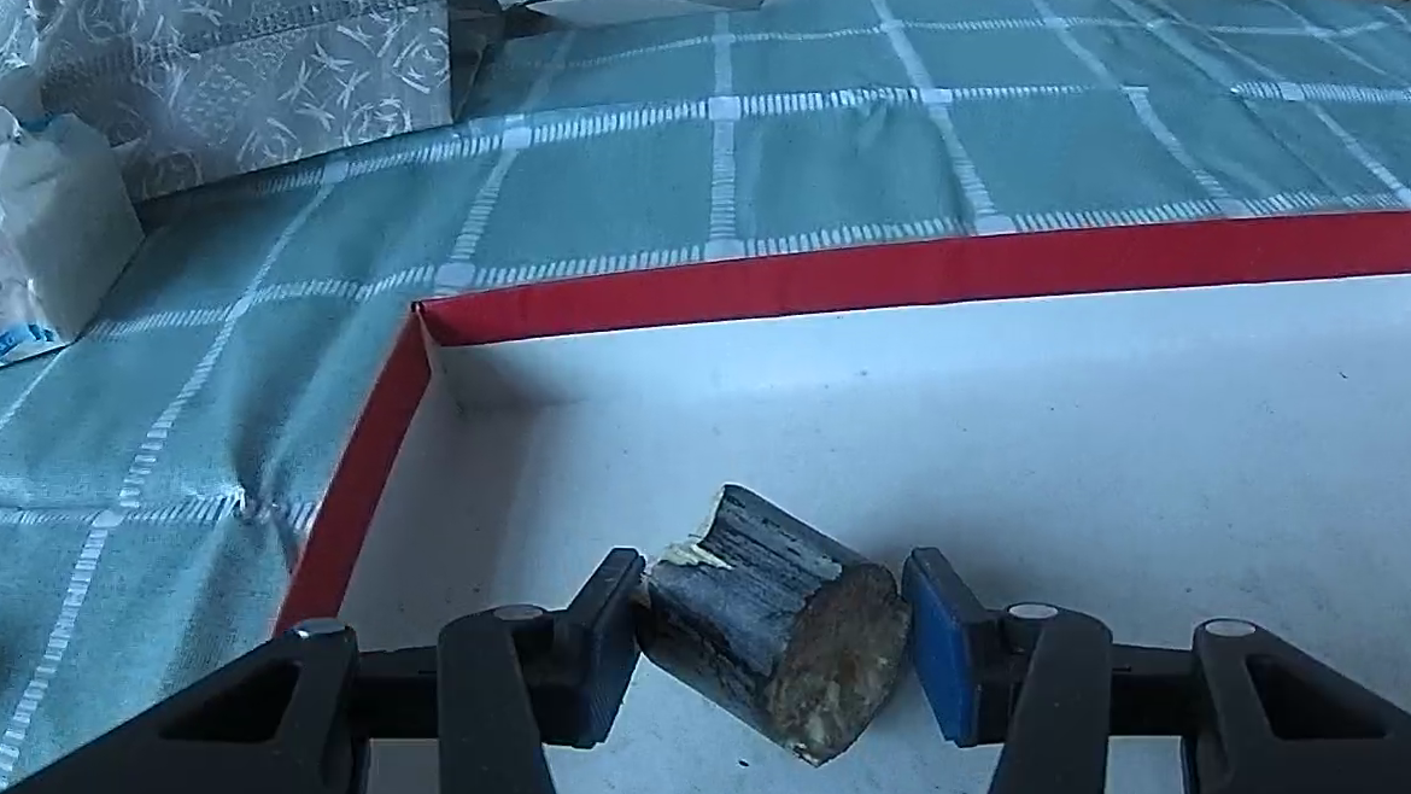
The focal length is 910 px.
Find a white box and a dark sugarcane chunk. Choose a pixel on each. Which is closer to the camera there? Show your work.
White box: pixel (1161, 428), depth ≈ 20.2 cm
Dark sugarcane chunk: pixel (773, 619), depth ≈ 12.3 cm
Comparison: 12.3 < 20.2
Answer: dark sugarcane chunk
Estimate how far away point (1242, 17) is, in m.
0.47
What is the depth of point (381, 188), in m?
0.35
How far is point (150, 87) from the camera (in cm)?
34.7
